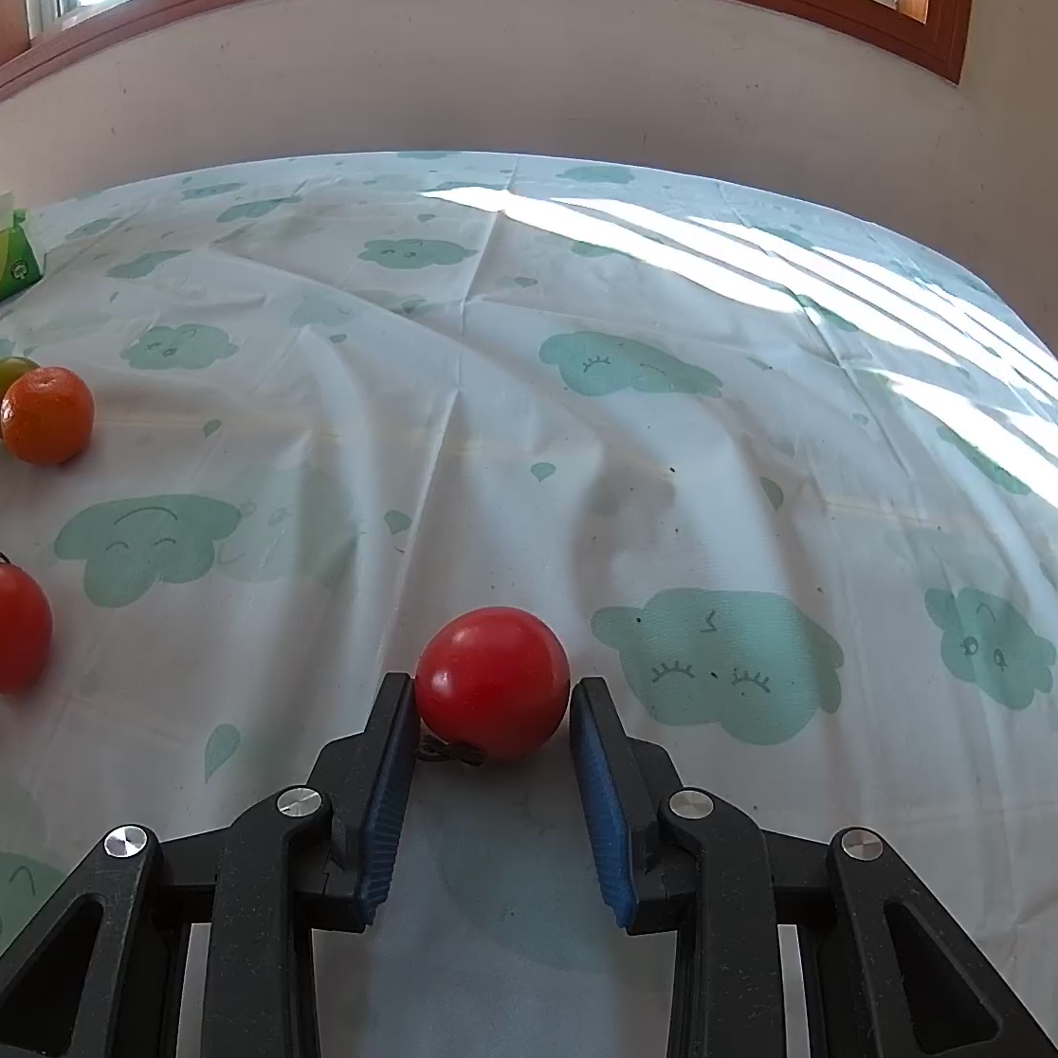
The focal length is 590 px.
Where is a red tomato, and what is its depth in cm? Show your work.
Position in the image: (490, 680)
Endpoints: (424, 651), (565, 707)
Size in the image = sqrt((565 - 424)^2 + (707 - 651)^2) = 152 px
Physical size: about 2.9 cm
Depth = focal length * physical size / size in the image = 590 * 2.9 / 152 = 11.3 cm
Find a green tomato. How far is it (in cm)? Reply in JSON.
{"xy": [1, 372], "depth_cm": 17.2}
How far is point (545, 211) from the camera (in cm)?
34.0
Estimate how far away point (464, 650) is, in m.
0.11
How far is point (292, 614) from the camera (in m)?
0.14
